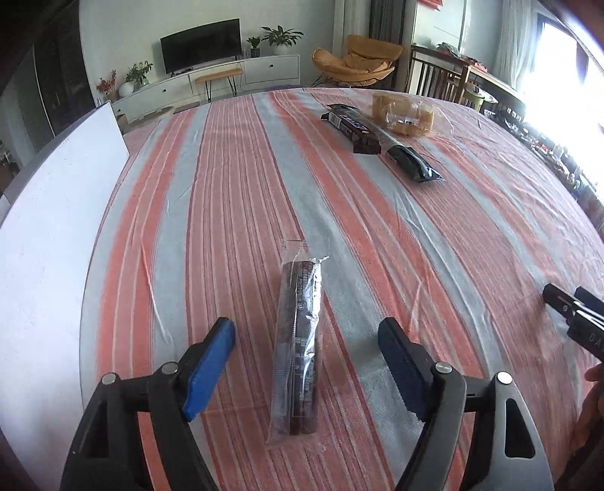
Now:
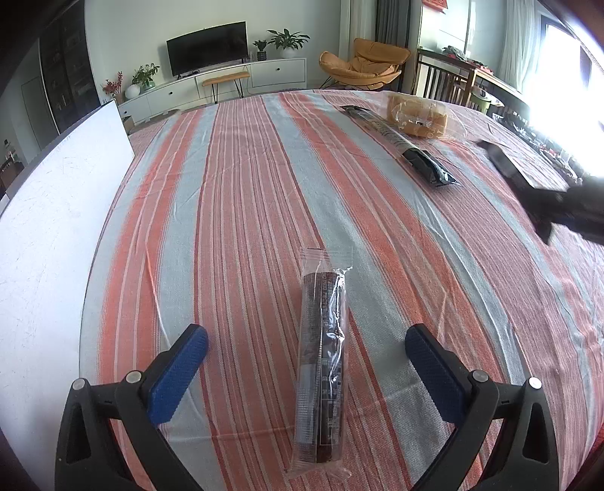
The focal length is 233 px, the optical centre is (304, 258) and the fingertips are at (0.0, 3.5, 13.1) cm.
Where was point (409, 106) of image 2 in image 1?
[398, 106]
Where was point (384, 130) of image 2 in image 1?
[370, 128]
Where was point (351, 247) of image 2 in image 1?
[329, 239]
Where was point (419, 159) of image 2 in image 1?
[403, 156]
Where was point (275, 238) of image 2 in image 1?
[259, 231]
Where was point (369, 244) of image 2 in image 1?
[346, 236]
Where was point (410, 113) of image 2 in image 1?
[400, 113]
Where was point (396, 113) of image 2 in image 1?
[386, 113]
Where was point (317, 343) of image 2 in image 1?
[292, 324]
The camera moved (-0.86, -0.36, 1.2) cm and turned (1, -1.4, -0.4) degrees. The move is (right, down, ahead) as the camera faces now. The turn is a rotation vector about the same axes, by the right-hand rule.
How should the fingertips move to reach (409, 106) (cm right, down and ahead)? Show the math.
In image 1: (398, 106)
Lens distortion: too large to triangulate
Depth by eye ≈ 21.7 cm
Right of the camera ≈ 12.7 cm
Down from the camera ≈ -18.5 cm
Offset = (right, down, depth) − fingertips = (12.7, -18.5, 21.7) − (0.0, 3.5, 13.1) = (12.7, -22.0, 8.6) cm
Would the fingertips close on that exact spot? no
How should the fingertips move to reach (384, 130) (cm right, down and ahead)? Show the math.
In image 1: (370, 128)
Lens distortion: too large to triangulate
Depth by eye ≈ 22.8 cm
Right of the camera ≈ 9.2 cm
Down from the camera ≈ -14.8 cm
Offset = (right, down, depth) − fingertips = (9.2, -14.8, 22.8) − (0.0, 3.5, 13.1) = (9.2, -18.3, 9.7) cm
Would the fingertips close on that exact spot? no
